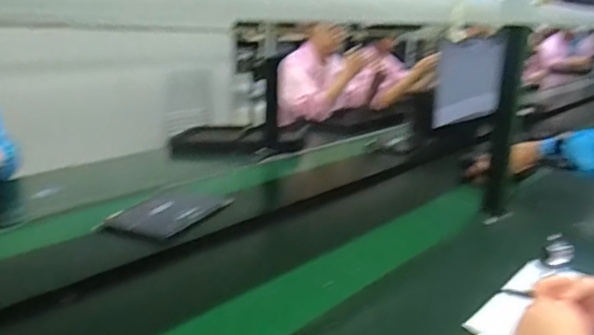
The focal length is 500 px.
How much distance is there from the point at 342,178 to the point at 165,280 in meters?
0.867

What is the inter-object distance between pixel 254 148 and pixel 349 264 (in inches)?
29.22

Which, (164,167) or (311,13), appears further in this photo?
(164,167)

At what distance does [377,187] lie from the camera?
1369 mm

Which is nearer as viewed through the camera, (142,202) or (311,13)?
(311,13)

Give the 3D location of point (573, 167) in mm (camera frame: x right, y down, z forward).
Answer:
(628, -1, 1145)

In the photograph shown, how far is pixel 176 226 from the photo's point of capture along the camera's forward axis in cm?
103.4

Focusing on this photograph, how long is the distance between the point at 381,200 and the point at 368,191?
0.057 m

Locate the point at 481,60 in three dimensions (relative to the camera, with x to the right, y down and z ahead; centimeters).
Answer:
(54.0, -31.2, 147.6)

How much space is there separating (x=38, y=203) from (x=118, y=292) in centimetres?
52.4

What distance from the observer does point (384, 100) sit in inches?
94.95

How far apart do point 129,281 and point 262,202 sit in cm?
51.3

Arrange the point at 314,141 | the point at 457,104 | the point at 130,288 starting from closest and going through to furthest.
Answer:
the point at 130,288, the point at 457,104, the point at 314,141

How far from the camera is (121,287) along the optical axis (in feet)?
2.662

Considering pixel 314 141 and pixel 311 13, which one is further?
pixel 314 141

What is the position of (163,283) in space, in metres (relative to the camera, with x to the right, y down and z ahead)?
(-0.221, 0.192, 0.837)

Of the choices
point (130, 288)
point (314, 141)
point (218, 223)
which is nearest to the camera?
point (130, 288)

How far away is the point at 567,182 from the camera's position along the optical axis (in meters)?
1.290

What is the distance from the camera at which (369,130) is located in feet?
6.403

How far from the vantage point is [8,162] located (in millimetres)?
1273

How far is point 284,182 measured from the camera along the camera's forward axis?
56.65 inches

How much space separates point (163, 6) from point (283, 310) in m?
0.457

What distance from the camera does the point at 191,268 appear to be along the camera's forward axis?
88.3 centimetres
